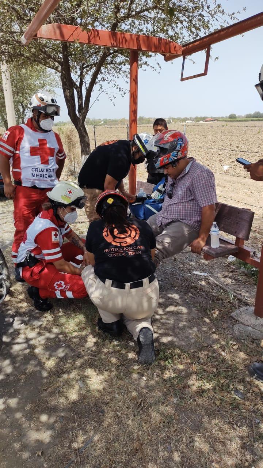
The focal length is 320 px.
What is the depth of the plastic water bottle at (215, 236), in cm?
343.8
